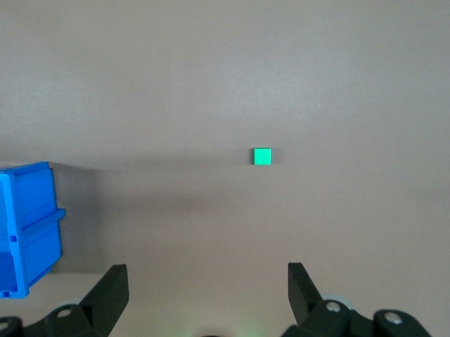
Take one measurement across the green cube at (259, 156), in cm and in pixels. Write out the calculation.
Actual span ≈ 3.7 cm
Endpoints: (253, 156), (271, 156)
Span in the image = 271 - 253 = 18 px
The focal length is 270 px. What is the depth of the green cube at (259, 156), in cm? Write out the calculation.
Depth = focal length × actual span / span in the image = 270 × 3.7 / 18 = 55.5 cm
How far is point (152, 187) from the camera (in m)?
0.634
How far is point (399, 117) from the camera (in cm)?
59.0
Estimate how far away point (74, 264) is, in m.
0.676
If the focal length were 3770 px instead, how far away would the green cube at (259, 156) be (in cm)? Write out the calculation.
Depth = focal length × actual span / span in the image = 3770 × 3.7 / 18 = 774.9 cm
